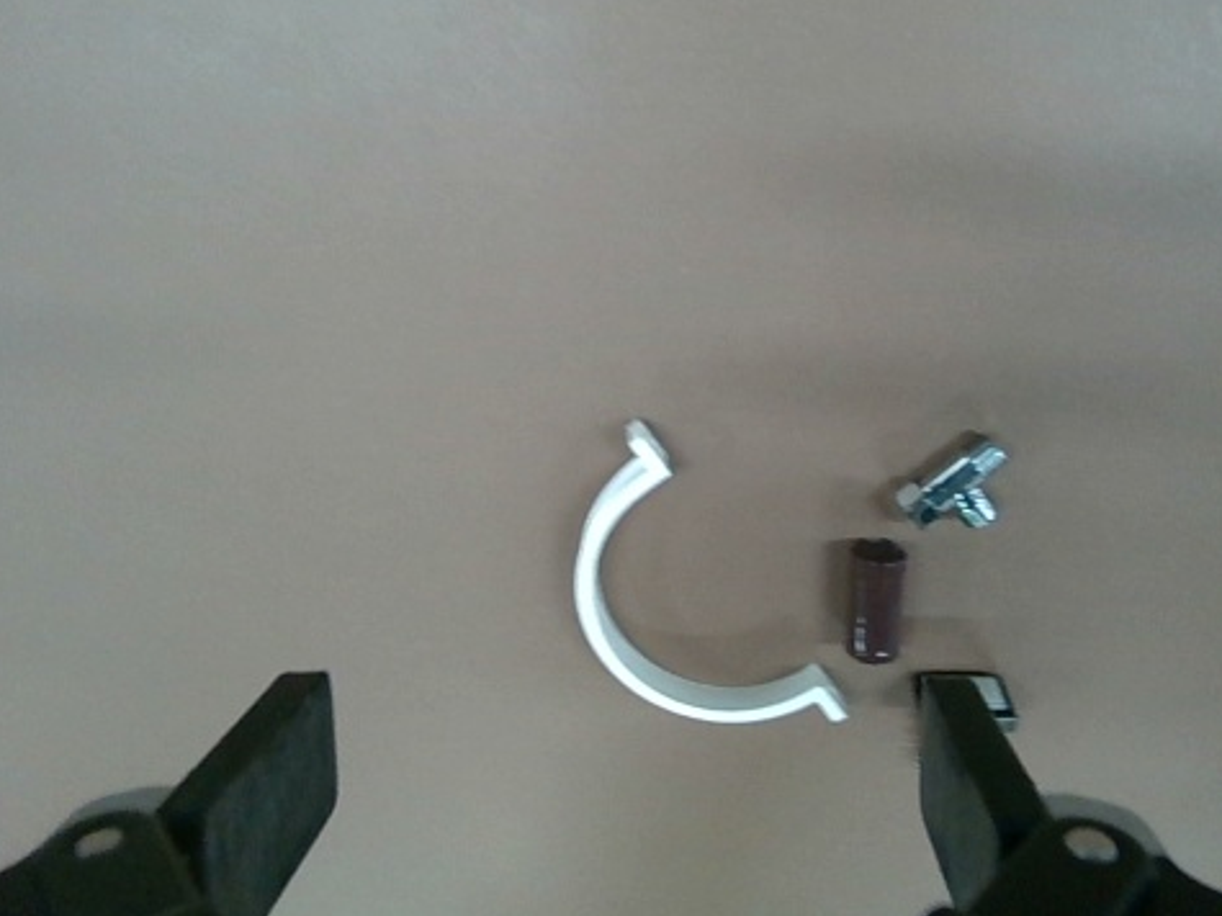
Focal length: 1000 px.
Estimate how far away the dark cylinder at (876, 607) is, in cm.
54.5
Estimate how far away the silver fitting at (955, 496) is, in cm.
52.7
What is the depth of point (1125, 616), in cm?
55.5
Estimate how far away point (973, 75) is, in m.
0.48
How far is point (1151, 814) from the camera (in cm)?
58.9
